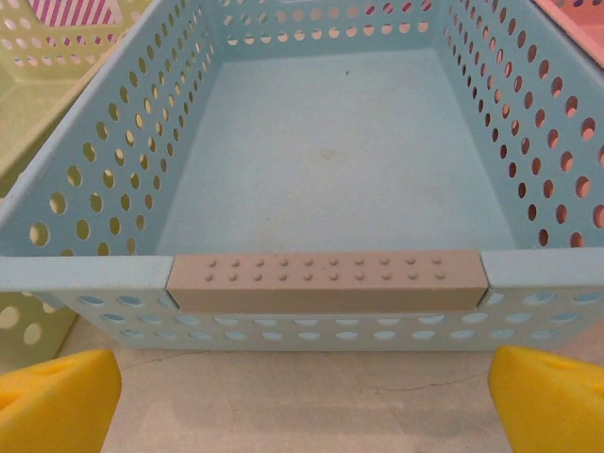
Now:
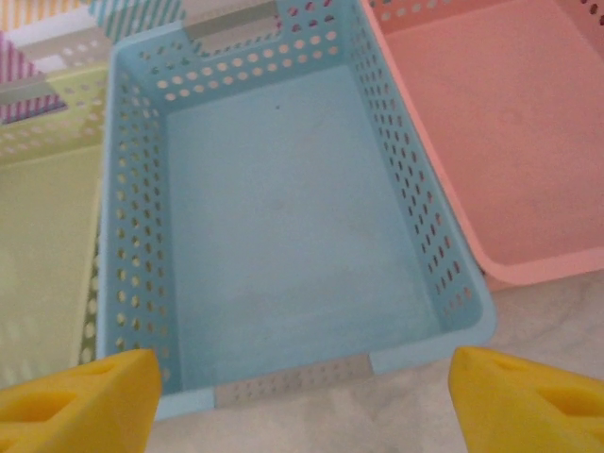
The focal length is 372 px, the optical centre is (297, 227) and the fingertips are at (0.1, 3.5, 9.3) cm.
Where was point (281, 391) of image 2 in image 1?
[296, 284]
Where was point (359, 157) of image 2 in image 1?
[441, 129]
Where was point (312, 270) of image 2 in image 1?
[358, 228]
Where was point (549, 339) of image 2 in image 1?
out of view
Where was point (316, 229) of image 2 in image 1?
[372, 186]
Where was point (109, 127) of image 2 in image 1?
[147, 16]
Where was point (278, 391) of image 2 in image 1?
[291, 283]
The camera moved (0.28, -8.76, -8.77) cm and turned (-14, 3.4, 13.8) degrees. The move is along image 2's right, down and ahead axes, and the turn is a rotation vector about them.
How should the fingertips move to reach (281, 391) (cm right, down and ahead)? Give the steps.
Same point in image 1: (296, 284)
Lens distortion: small
Corrected for the turn = (296, 284) rotated by (14, -3.4, -13.8) degrees = (277, 195)
Disparity in y = 195 - 391 = -196 px
Pixels from centre = 195 - 227 = -32 px
Depth = (focal length × move down - pixels from centre × move ahead) / disparity = (372 × (-8.76) - (-32) × (-8.77)) / (-196) = (-3258.72 - 280.64) / (-196) = -3539.36 / (-196) = 18.1 cm
Right of the camera = (x - centre x) × depth / focal length = (281 - 297) × 18.1 / 372 = -0.8 cm
Down from the camera = (y - centre y) × depth / focal length = (391 - 227) × 18.1 / 372 = 8.0 cm
From the fingertips = (right, down, depth) - fingertips = (-0.8, 8.0, 18.1) - (0.1, 3.5, 9.3) = (-0.9, 4.5, 8.8) cm
If I closed now, would that point be between the fingertips? no
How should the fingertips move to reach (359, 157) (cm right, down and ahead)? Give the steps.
Same point in image 1: (441, 129)
Lens distortion: small
Corrected for the turn = (441, 129) rotated by (14, -3.4, -13.8) degrees = (390, -7)
Disparity in y = -7 - 157 = -164 px
Pixels from centre = -7 - 227 = -234 px
Depth = (focal length × move down - pixels from centre × move ahead) / disparity = (372 × (-8.76) - (-234) × (-8.77)) / (-164) = (-3258.72 - 2052.18) / (-164) = -5310.9 / (-164) = 32.4 cm
Right of the camera = (x - centre x) × depth / focal length = (359 - 297) × 32.4 / 372 = 5.4 cm
Down from the camera = (y - centre y) × depth / focal length = (157 - 227) × 32.4 / 372 = -6.1 cm
From the fingertips = (right, down, depth) - fingertips = (5.4, -6.1, 32.4) - (0.1, 3.5, 9.3) = (5.3, -9.6, 23.1) cm
If I closed now, would that point be between the fingertips? no
